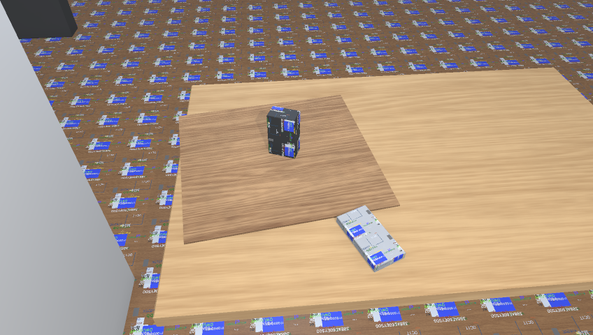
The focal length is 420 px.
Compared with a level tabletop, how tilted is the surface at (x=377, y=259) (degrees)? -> 0°
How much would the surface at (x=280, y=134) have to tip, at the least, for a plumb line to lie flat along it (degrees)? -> 0°
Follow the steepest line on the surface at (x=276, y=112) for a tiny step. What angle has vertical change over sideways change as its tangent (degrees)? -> 0°
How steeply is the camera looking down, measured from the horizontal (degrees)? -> 43°
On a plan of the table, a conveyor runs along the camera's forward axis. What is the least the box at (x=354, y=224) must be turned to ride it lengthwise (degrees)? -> 27°
